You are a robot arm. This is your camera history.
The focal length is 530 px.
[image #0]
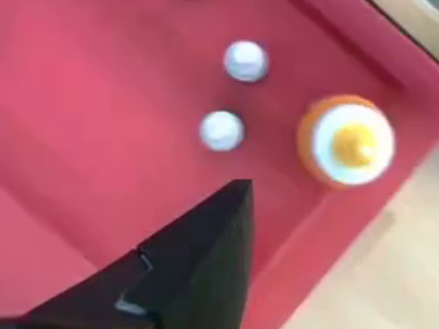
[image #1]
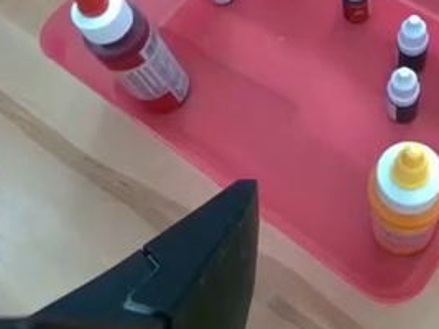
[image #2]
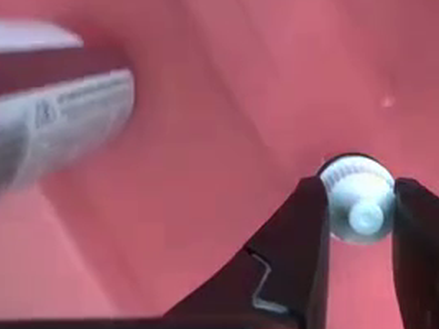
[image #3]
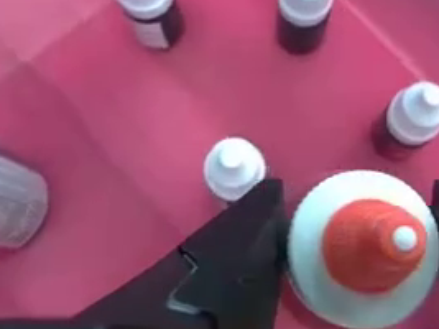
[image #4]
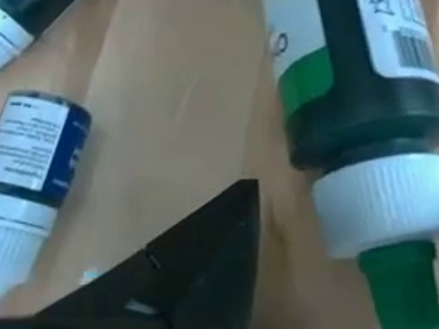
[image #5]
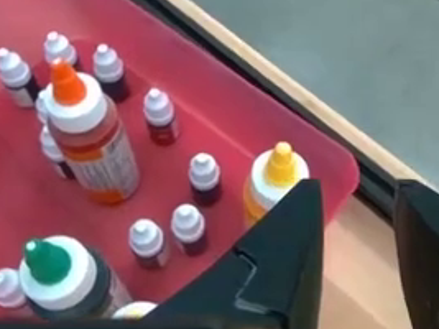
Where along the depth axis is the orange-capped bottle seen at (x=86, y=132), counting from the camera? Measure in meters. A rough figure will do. 0.28 m.
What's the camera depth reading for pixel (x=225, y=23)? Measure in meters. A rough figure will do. 1.55 m.
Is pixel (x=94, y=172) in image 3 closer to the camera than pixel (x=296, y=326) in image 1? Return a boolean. True
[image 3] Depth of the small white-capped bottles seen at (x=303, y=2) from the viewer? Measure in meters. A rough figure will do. 0.16 m.
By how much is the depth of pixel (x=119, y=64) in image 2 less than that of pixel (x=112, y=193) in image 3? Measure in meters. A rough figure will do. 0.05 m.
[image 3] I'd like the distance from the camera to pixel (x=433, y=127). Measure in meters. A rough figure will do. 0.15 m.
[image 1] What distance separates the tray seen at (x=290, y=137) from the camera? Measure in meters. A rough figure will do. 0.33 m.
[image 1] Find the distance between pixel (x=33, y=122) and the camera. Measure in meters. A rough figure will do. 0.39 m.
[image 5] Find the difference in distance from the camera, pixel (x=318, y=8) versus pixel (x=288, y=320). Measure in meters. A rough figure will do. 1.50 m.
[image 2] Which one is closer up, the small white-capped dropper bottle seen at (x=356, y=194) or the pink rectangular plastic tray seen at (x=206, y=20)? The small white-capped dropper bottle.
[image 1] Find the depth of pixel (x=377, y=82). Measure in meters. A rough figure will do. 0.33 m.
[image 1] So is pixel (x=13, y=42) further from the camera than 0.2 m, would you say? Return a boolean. True
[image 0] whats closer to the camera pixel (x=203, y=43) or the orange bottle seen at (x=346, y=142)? The orange bottle seen at (x=346, y=142).
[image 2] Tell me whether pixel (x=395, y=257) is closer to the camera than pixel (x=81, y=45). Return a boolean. True
